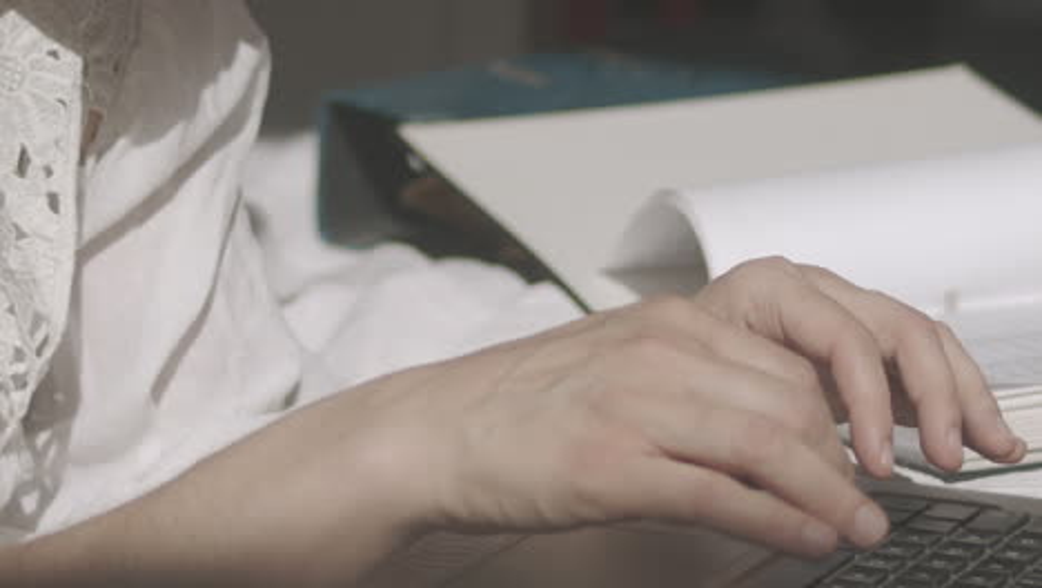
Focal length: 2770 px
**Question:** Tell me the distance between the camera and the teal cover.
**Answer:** Roughly 1.41 m

